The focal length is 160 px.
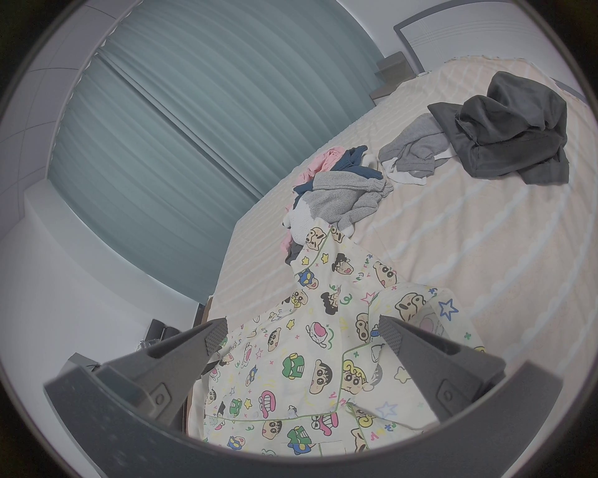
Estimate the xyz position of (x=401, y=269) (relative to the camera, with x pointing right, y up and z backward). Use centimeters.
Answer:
(16.8, -4.8, -23.3)

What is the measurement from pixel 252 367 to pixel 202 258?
1.618 meters

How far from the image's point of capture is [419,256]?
0.730 ft

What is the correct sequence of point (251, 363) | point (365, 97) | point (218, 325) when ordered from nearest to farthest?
1. point (218, 325)
2. point (251, 363)
3. point (365, 97)

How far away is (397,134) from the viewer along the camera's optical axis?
0.463 m

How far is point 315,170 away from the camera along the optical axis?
1.580 feet

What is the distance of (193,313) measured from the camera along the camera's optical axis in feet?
5.866

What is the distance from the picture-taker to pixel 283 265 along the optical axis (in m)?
0.470

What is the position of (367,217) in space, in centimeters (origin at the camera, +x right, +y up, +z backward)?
(15.9, 4.9, -35.2)

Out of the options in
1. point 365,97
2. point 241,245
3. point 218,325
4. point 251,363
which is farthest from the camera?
point 365,97

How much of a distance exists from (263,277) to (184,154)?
124.0 centimetres

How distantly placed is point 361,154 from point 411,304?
1.236 feet

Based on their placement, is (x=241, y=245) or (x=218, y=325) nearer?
(x=218, y=325)

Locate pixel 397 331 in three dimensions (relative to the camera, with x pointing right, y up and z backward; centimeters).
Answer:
(5.2, -4.9, -7.0)

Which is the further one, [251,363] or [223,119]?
[223,119]

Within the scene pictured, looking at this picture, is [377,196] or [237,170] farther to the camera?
[237,170]

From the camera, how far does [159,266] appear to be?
1.484 metres

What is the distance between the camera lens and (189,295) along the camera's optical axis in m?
1.824

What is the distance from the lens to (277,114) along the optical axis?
1.023 m

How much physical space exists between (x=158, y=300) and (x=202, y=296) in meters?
0.572

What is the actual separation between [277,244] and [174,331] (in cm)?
183.6

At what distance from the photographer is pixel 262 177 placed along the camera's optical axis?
1.269m

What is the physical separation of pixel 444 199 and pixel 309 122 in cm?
121.1
